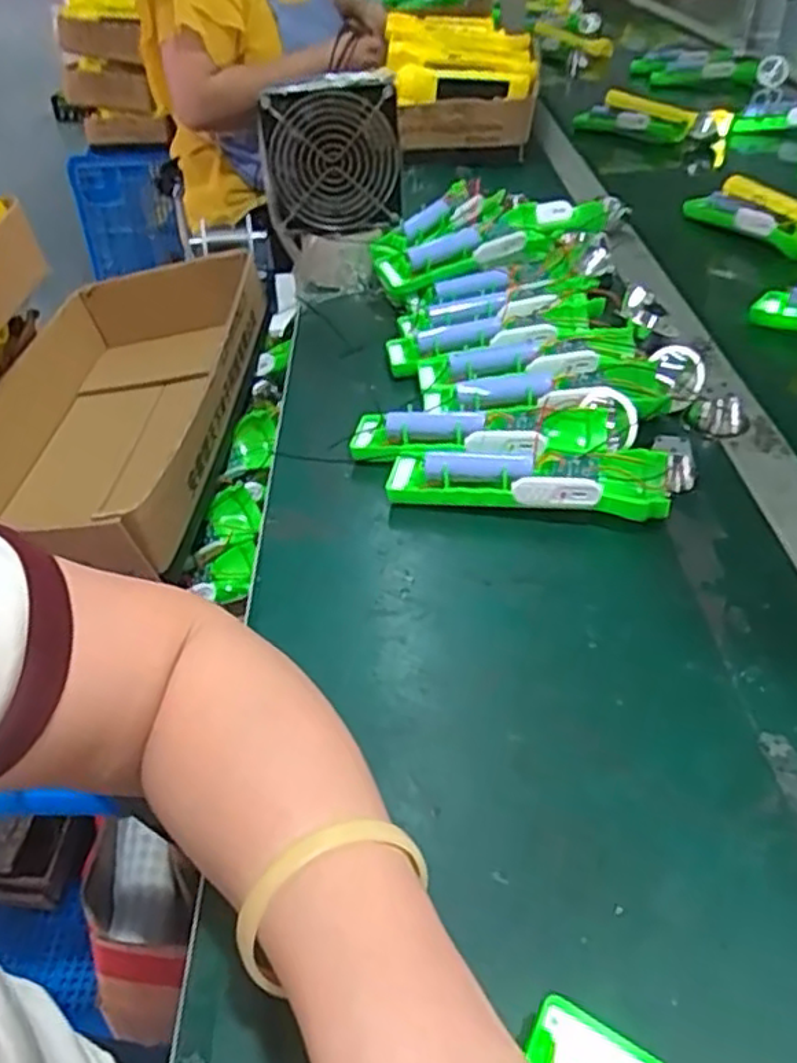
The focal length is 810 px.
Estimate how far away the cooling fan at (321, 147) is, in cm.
72.6
